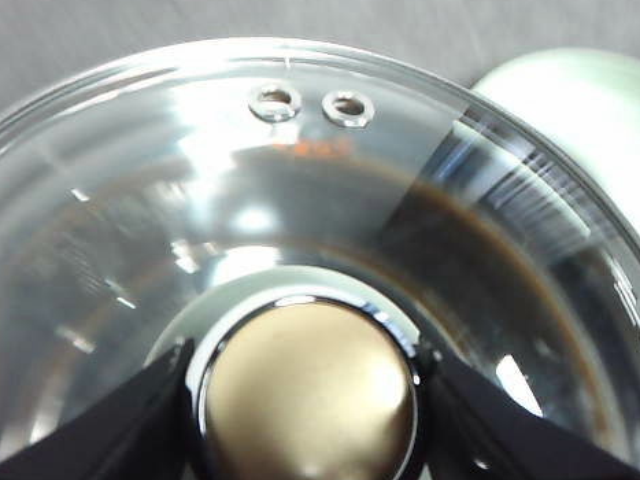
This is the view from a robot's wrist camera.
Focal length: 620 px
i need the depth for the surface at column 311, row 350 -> 11.1 cm.
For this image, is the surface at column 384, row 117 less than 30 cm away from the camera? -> Yes.
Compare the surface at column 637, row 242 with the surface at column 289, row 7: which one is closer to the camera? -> The surface at column 637, row 242.
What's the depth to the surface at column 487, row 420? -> 9.5 cm.
